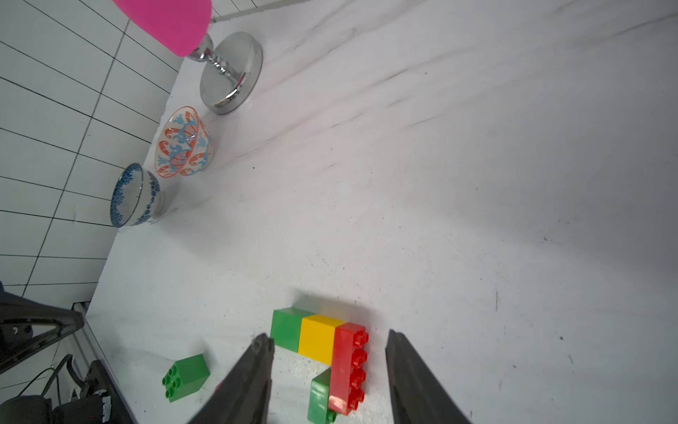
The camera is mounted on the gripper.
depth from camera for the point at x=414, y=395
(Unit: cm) Close to 7.0cm.
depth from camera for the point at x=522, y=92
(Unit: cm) Close to 22.3cm.
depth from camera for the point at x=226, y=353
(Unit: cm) Close to 32.6cm.
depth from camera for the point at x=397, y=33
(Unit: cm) Close to 30.6cm.
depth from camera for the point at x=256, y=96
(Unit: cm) Close to 42.1cm.
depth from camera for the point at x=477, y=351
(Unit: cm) Close to 19.7cm.
